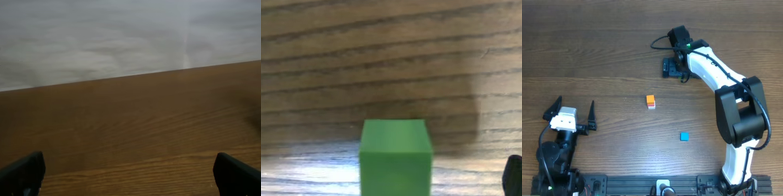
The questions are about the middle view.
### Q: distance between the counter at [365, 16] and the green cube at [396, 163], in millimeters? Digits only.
58

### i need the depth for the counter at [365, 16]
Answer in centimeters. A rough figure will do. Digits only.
10

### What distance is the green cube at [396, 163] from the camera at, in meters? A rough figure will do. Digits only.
0.09

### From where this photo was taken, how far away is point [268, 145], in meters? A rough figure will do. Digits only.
0.12

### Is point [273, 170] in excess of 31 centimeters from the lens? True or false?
false

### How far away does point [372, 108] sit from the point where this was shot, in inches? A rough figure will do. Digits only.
4

